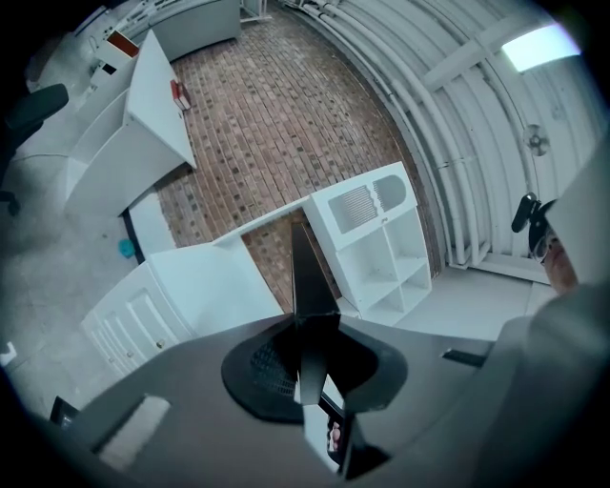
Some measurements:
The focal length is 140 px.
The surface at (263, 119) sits 60.5 cm from the camera.
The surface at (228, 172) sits 60.8 cm from the camera.
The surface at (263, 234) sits 63.6 cm from the camera.
